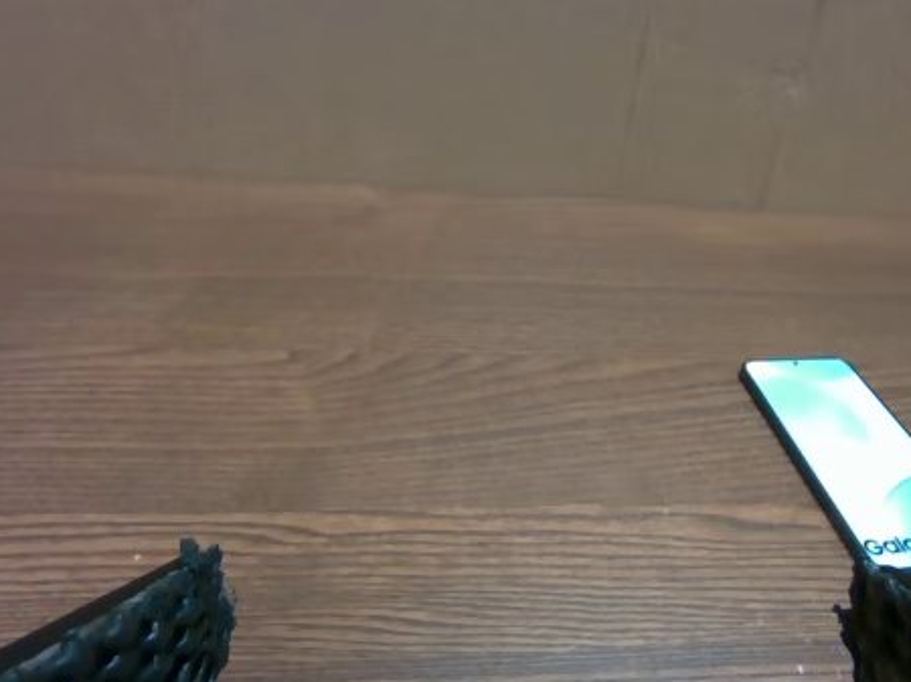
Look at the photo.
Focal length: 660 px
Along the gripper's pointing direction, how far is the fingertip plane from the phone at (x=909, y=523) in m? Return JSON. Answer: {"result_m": 0.180}
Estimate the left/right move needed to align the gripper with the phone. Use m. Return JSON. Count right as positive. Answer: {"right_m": 0.178}
